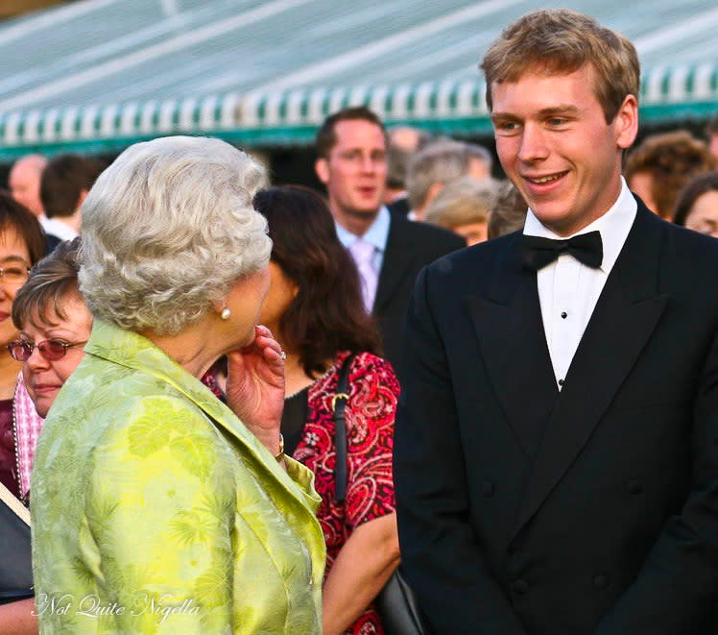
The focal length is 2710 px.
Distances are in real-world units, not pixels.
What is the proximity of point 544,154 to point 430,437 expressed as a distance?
0.76 meters

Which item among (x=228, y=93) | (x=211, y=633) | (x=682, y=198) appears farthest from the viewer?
(x=228, y=93)

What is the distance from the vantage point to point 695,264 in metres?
6.48

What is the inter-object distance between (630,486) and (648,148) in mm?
7645

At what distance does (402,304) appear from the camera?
546 inches

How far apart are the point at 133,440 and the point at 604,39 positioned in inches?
79.1

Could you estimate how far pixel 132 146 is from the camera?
5758mm

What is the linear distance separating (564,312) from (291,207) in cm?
258

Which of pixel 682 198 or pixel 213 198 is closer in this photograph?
pixel 213 198

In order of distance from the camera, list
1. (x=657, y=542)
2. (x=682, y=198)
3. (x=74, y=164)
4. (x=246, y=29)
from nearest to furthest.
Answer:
(x=657, y=542) → (x=682, y=198) → (x=74, y=164) → (x=246, y=29)

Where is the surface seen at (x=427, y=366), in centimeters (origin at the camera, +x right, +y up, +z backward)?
(17, -12, -677)

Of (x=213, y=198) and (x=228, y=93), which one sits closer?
(x=213, y=198)

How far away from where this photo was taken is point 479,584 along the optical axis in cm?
637

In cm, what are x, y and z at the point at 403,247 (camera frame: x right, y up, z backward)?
(24, 37, -1429)

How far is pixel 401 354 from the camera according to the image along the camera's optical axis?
6.99m

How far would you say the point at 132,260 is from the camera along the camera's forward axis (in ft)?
18.2

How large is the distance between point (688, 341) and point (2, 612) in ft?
6.92

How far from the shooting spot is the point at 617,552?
20.5ft

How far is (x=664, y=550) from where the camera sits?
6113 millimetres

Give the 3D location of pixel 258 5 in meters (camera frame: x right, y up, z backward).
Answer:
(-1.45, 4.50, -39.03)

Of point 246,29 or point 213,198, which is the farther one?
point 246,29

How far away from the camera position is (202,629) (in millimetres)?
4977

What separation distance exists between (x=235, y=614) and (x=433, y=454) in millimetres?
1405
